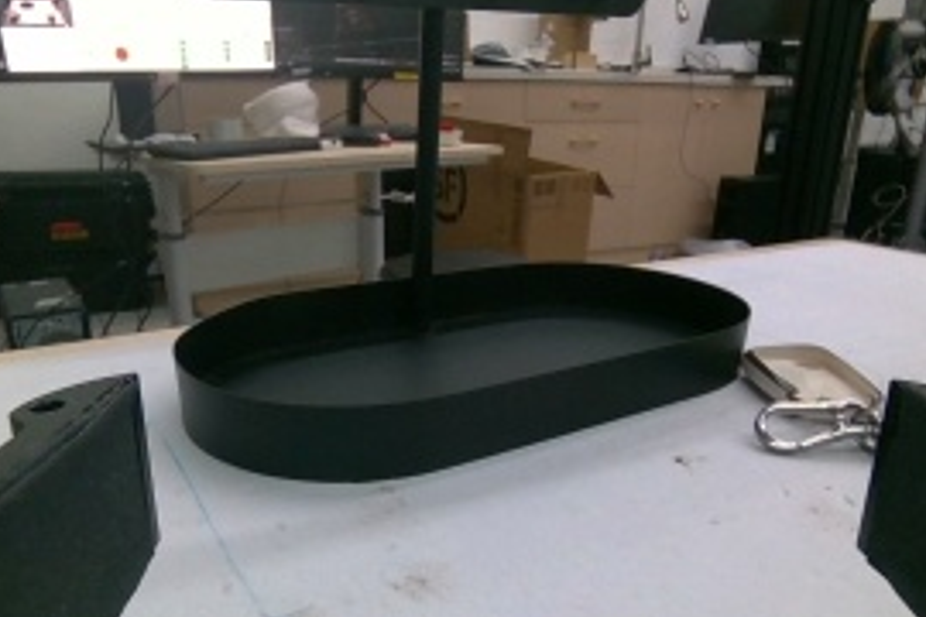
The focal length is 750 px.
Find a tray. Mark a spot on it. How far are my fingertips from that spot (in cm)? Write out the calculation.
Where the fingertips would meet: at (495, 416), depth ≈ 11.4 cm
Tray: at (389, 378), depth ≈ 37.0 cm
Ahead = object depth − fingertip depth = 37.0 − 11.4 = 25.6 cm
Right of the fingertips ≈ -3.1 cm
Down from the fingertips ≈ -0.2 cm
Straight-line distance = √(ahead² + right² + down²) = √(25.6² + (-3.1)² + (-0.2)²) = 25.8 cm
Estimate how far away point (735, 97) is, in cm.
342.0
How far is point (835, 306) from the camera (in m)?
0.51
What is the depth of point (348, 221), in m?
2.17
